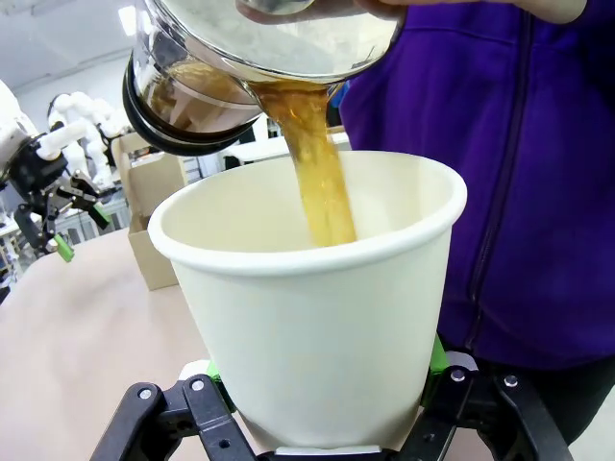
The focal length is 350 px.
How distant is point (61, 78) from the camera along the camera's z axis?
4539 mm

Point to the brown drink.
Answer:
(322, 183)

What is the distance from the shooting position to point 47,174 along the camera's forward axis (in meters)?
0.372

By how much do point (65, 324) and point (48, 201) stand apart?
7.06 inches

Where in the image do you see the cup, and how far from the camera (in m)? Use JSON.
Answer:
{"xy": [317, 327], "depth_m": 0.065}

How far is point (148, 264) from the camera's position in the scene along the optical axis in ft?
1.504

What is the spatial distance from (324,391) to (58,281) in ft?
2.295

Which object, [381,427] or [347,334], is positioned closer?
[347,334]

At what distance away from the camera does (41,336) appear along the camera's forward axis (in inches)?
15.26

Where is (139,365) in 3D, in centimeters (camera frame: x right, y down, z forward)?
(-17.5, 13.3, 32.1)

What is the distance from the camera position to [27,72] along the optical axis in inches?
144.63

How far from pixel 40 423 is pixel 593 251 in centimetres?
48.0

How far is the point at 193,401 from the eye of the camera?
0.289 feet

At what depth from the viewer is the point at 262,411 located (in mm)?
85

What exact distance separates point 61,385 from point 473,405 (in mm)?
397

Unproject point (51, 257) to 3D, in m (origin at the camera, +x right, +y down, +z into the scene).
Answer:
(-0.637, 0.048, 0.706)

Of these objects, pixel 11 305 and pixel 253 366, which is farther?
pixel 11 305

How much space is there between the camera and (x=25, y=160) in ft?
1.139

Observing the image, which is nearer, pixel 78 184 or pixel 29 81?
pixel 78 184
